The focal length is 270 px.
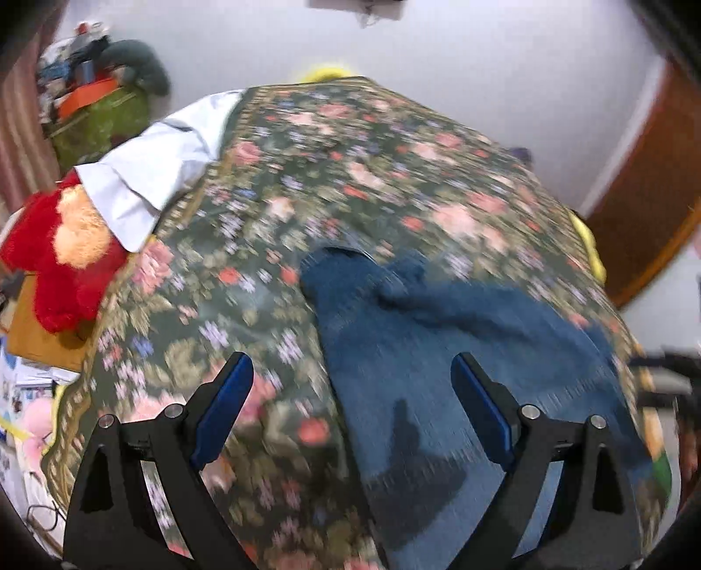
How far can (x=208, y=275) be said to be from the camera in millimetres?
248

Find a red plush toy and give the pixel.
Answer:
[61, 262]

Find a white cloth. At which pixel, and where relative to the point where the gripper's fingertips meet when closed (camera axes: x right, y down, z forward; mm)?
[148,170], offset (-328, -216, 184)

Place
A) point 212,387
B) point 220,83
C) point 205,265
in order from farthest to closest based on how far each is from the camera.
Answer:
point 220,83
point 205,265
point 212,387

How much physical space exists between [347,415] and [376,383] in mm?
34

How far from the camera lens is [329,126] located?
0.439 meters

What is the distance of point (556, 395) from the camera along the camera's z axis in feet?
0.481

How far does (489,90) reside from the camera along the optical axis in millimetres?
1019

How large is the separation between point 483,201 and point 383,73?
3.708ft

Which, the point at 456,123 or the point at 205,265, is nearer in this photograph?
the point at 205,265

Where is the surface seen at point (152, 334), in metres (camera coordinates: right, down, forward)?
(-0.179, 0.046, 0.191)

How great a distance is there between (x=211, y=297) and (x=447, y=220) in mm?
274

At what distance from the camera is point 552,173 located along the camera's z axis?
1396mm

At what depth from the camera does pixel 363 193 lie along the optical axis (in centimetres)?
32.8

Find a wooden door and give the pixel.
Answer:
(647, 188)

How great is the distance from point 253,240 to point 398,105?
47.6 centimetres

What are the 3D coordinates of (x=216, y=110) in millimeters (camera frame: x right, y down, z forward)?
(-288, -367, 434)

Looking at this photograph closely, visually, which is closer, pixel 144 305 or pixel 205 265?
pixel 144 305

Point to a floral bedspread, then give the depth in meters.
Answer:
(350, 176), 0.402 meters

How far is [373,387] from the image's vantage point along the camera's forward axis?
198 mm

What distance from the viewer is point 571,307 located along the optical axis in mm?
274
